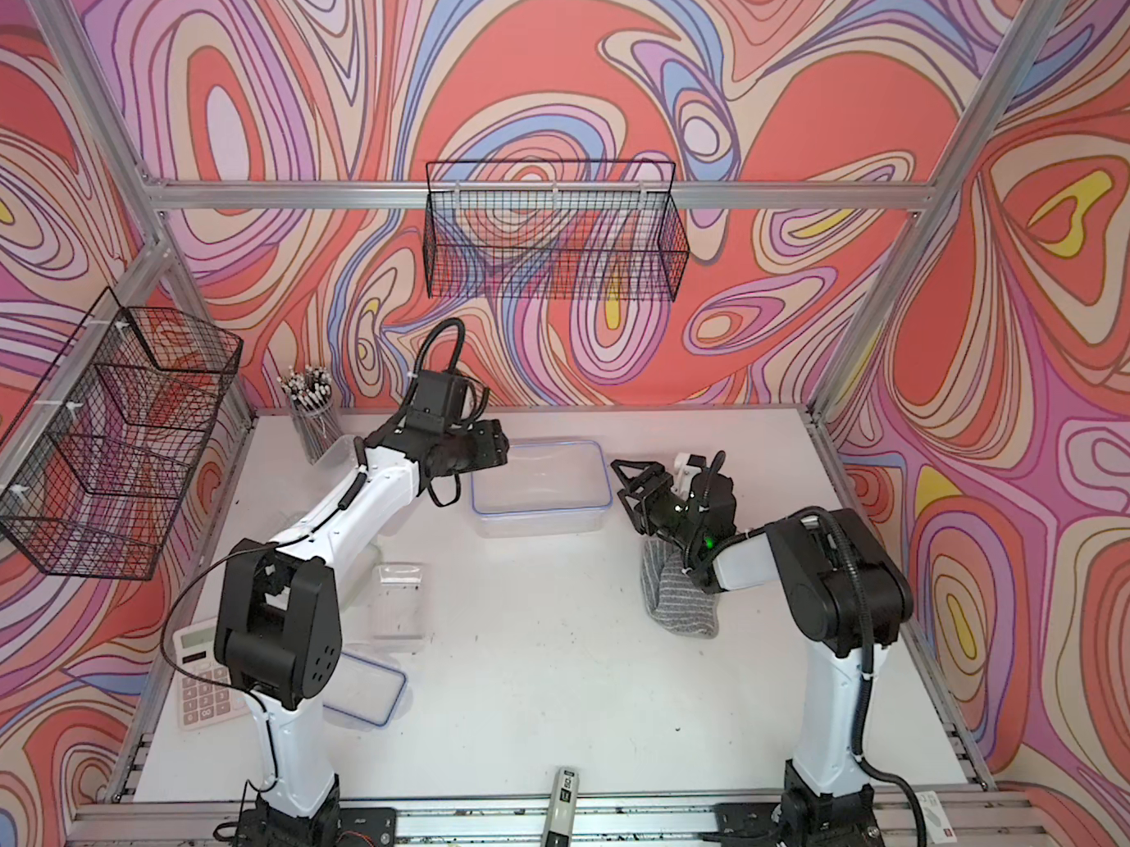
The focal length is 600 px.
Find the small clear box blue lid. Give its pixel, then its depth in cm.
(395, 615), 94.9 cm
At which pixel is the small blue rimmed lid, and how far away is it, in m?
(364, 690), 0.872 m
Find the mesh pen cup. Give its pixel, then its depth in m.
(308, 389), 1.007 m
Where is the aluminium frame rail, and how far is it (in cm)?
(161, 195), 89.3 cm
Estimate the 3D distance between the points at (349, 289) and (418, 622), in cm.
58.7
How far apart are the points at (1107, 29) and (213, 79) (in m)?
1.068
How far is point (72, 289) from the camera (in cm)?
78.1
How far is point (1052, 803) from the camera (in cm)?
73.4
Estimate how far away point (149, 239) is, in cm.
93.8
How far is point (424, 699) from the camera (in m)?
0.863
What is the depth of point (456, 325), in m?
0.757
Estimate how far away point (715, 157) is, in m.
0.899
